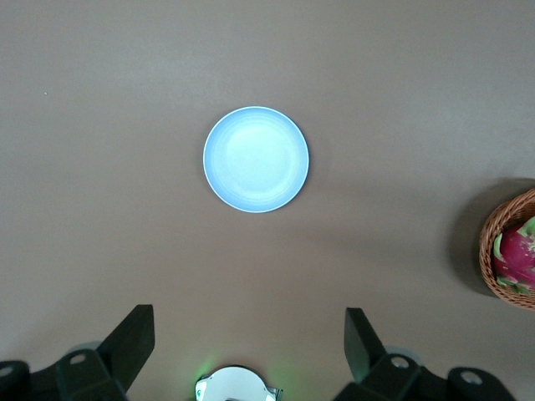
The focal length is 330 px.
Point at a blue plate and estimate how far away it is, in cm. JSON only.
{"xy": [255, 158], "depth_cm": 63.0}
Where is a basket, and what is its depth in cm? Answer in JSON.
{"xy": [517, 210], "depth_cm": 58.0}
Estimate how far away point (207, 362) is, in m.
0.74
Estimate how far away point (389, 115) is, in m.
0.60
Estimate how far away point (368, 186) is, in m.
0.64
